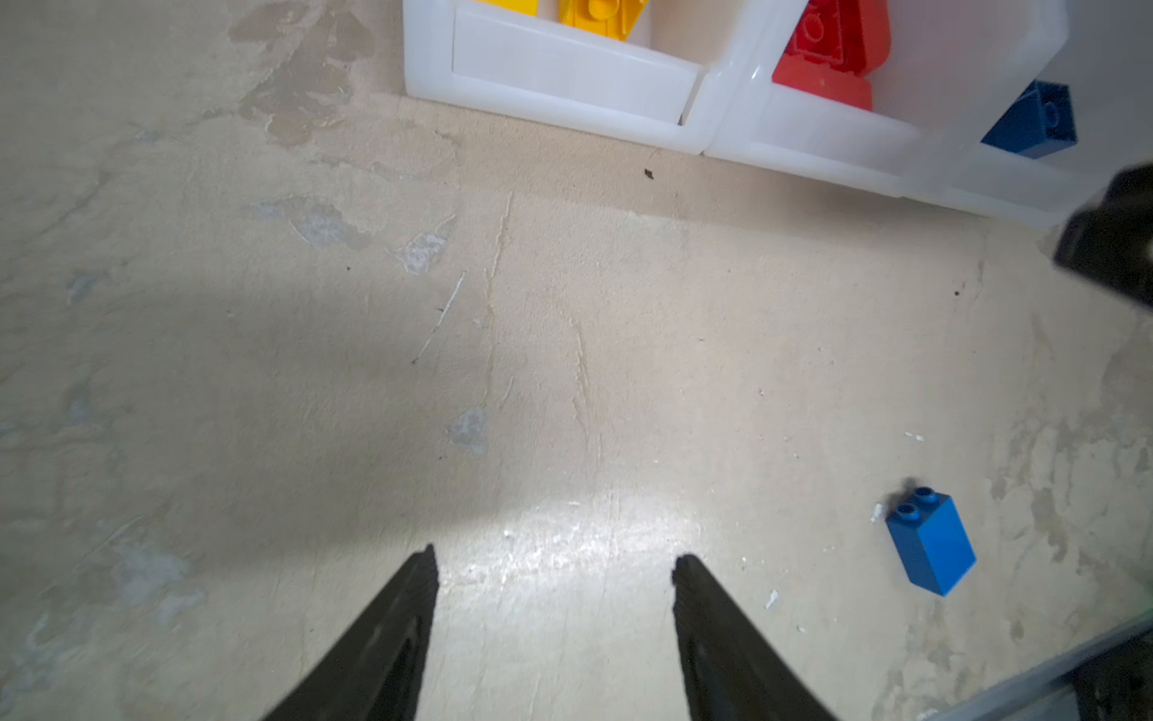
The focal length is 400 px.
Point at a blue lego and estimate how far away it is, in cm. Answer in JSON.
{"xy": [926, 529], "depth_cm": 20.7}
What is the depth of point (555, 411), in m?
0.17
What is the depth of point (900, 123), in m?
0.18
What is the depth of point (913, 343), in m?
0.23
